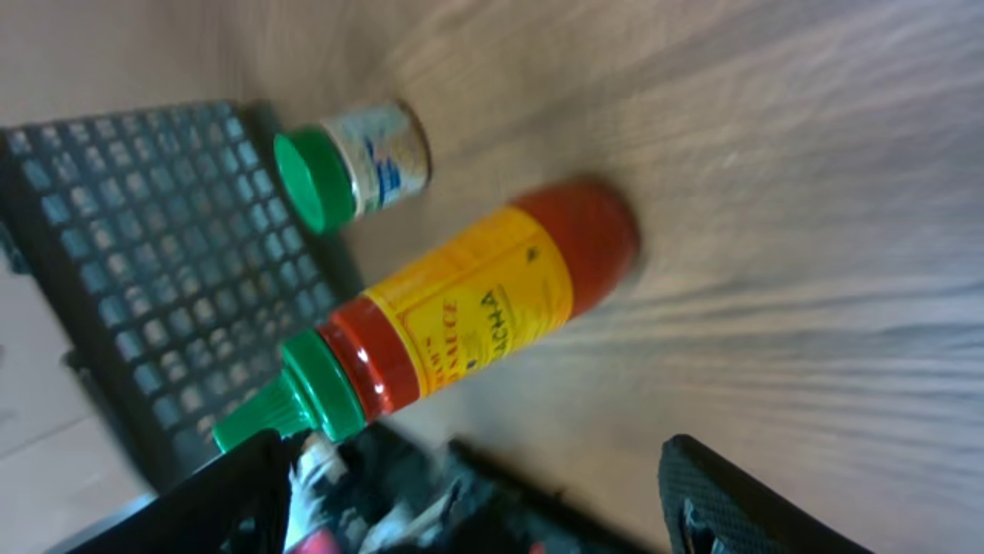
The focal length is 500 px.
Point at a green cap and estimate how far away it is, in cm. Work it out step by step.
Location: (315, 177)
Opposite edges: (298, 130), (335, 228)
Apparent size = √((335 − 298)² + (228 − 130)²) = 105 px
Physical size ≈ 6.4 cm
Depth = focal length × physical size / apparent size = 500 × 6.4 / 105 = 30.5 cm
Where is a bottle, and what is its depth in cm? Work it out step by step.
Location: (520, 274)
Opposite edges: (393, 276), (456, 380)
Apparent size = √((456 − 393)² + (380 − 276)²) = 122 px
Physical size ≈ 4.5 cm
Depth = focal length × physical size / apparent size = 500 × 4.5 / 122 = 18.4 cm
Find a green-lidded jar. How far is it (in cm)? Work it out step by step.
Location: (354, 160)
Opposite edges: (339, 116), (371, 211)
Apparent size = √((371 − 339)² + (211 − 116)²) = 100 px
Physical size ≈ 6.3 cm
Depth = focal length × physical size / apparent size = 500 × 6.3 / 100 = 31.5 cm
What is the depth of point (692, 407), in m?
0.250
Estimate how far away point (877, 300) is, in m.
0.161
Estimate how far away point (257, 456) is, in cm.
8.0
